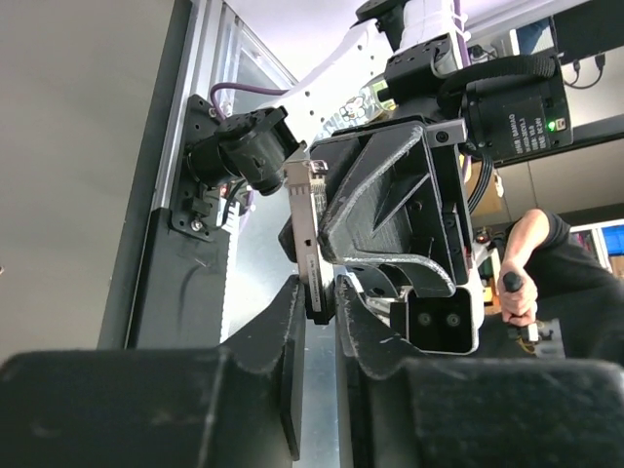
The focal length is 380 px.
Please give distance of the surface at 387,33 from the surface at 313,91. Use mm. 145
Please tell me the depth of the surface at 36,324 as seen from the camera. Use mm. 319
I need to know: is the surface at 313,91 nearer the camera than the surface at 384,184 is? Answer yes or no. no
